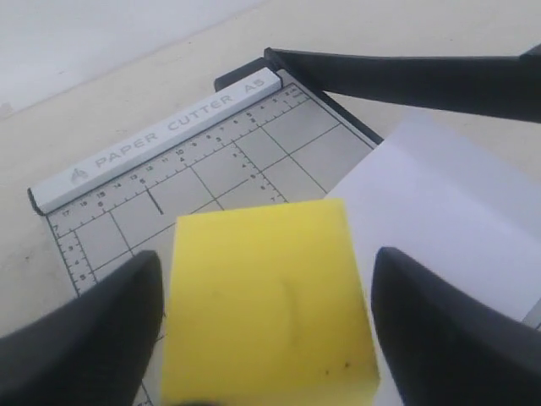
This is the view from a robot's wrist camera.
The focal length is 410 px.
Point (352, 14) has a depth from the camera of 38 cm.
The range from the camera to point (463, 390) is 7 cm.
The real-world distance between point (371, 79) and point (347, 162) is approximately 5 cm.
